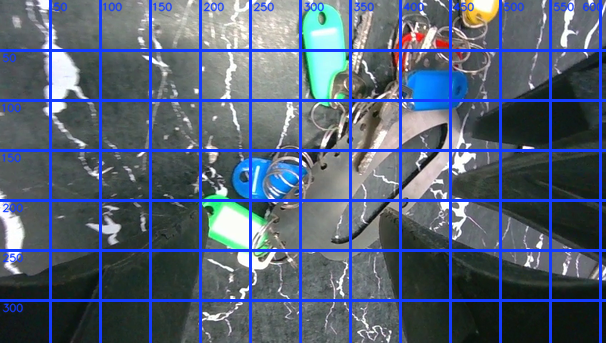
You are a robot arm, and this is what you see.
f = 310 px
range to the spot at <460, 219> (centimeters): 23.4
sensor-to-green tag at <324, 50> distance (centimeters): 15.3
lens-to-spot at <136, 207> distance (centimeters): 15.1
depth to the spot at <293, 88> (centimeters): 15.9
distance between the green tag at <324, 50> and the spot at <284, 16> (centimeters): 2.5
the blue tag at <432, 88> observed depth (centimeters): 17.2
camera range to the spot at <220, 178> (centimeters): 16.1
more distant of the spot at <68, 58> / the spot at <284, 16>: spot at <284, 16>
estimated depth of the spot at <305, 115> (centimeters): 16.6
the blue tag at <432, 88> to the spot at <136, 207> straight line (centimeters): 16.9
